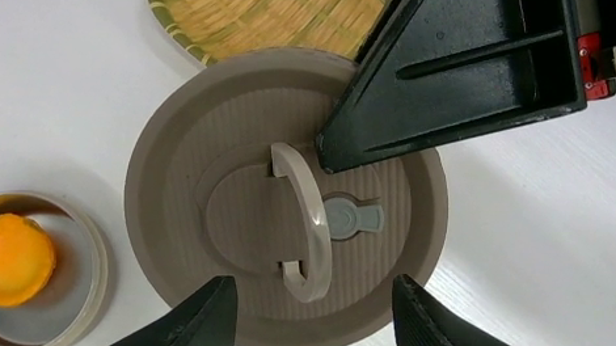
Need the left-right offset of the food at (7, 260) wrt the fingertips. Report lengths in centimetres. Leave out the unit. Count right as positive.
-21
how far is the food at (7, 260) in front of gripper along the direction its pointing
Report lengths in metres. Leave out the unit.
0.13
